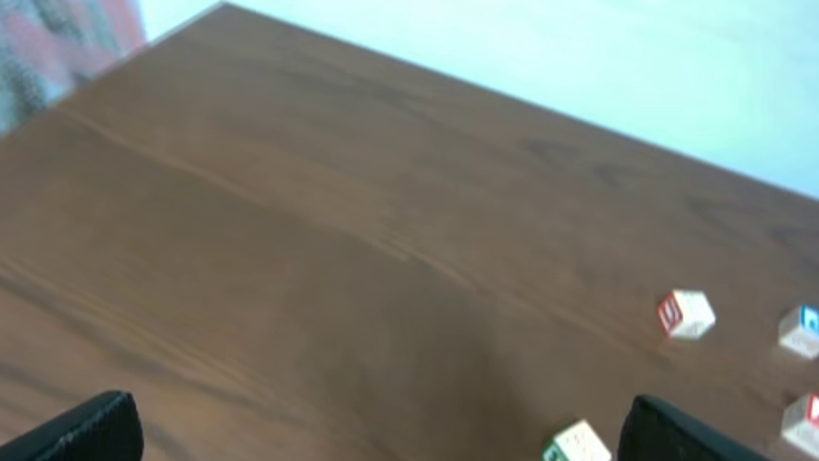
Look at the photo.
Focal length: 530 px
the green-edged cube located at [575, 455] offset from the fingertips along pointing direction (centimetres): 18.3
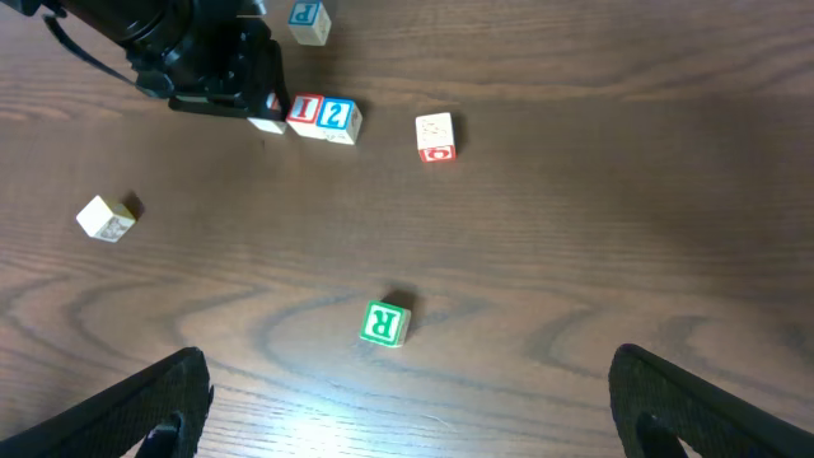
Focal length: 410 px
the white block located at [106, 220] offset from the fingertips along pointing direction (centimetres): 28.3
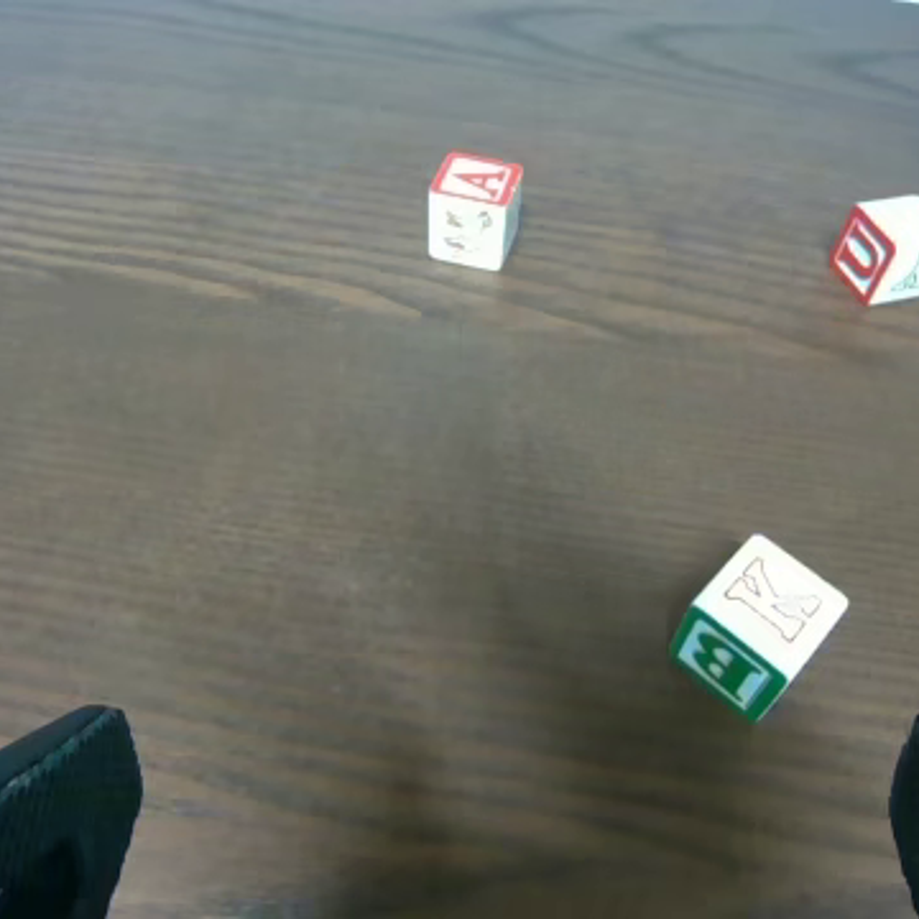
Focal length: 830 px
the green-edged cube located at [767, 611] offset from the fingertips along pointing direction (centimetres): 9.8
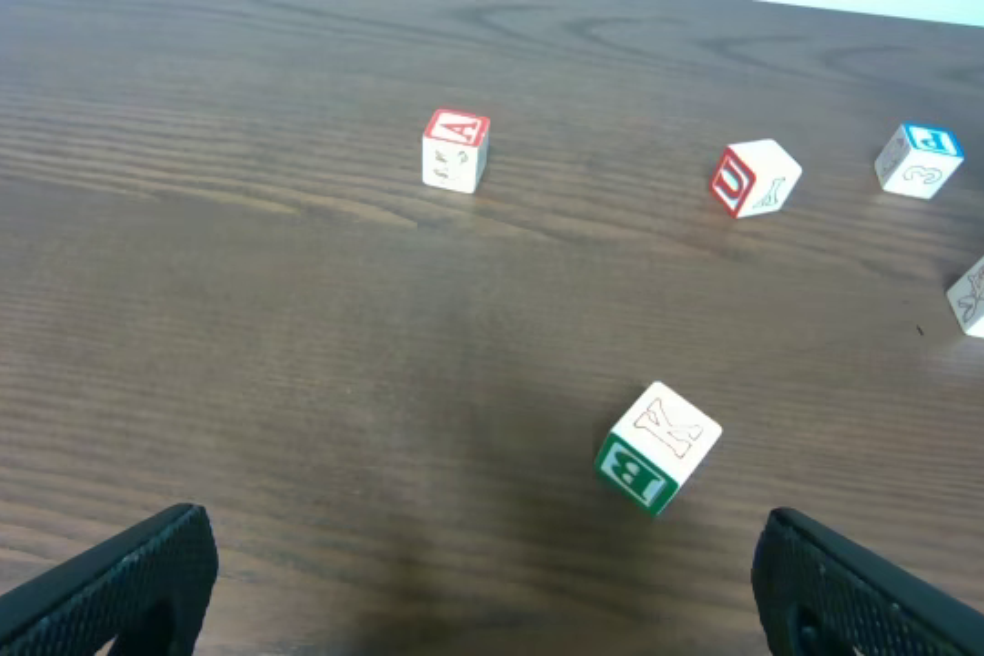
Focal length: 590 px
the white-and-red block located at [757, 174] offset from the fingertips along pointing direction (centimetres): 24.4
